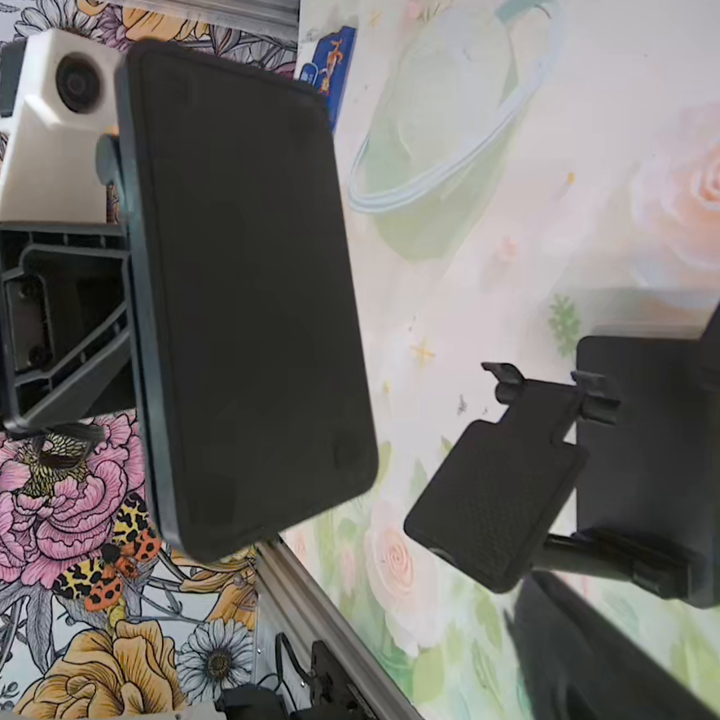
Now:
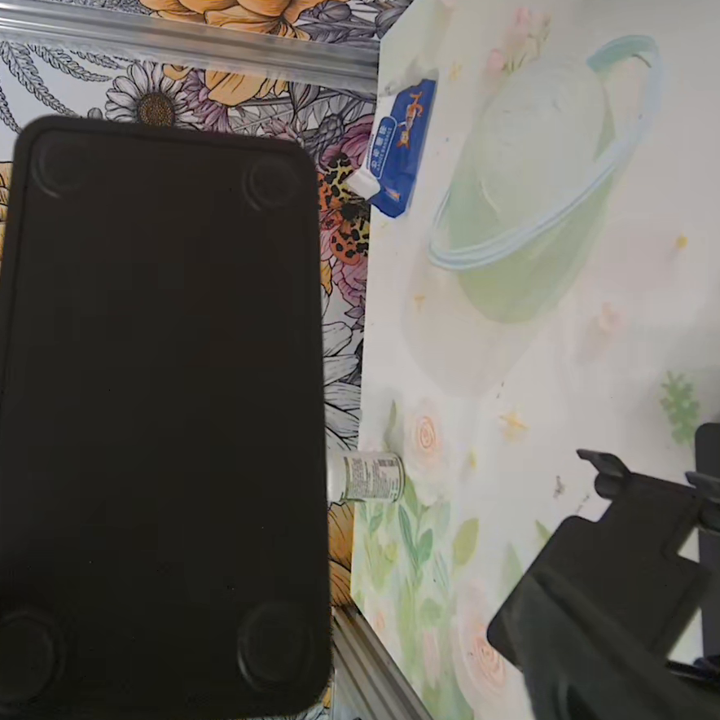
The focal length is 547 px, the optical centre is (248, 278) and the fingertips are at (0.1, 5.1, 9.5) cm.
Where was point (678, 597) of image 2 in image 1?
[562, 474]
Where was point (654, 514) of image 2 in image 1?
[544, 409]
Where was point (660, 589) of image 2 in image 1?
[549, 468]
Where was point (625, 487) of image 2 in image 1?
[520, 392]
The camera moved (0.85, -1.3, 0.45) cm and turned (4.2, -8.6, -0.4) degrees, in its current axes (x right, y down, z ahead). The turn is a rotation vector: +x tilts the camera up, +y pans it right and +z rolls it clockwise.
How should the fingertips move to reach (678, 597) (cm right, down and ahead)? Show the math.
Same point in image 1: (562, 474)
Lens distortion: small, but non-square pixels can throw off triangulation
Depth by eye ≈ 19.5 cm
Right of the camera ≈ 15.4 cm
Down from the camera ≈ 10.6 cm
From the fingertips = (right, down, depth) - fingertips = (15.4, 10.6, 19.5) - (0.1, 5.1, 9.5) = (15.3, 5.5, 10.0) cm
Between the fingers? no
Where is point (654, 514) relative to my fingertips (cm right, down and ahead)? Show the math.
Same point in image 1: (544, 409)
Lens distortion: small, but non-square pixels can throw off triangulation
Depth by eye ≈ 22.4 cm
Right of the camera ≈ 16.7 cm
Down from the camera ≈ 9.0 cm
From the fingertips = (right, down, depth) - fingertips = (16.7, 9.0, 22.4) - (0.1, 5.1, 9.5) = (16.6, 3.9, 12.9) cm
Between the fingers? no
